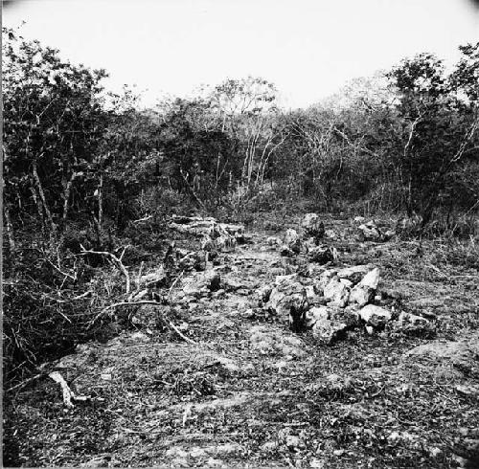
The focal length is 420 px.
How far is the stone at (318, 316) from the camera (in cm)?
402.7
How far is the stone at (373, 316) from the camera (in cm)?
397.9
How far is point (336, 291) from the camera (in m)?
4.422
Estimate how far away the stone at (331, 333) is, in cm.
376.4
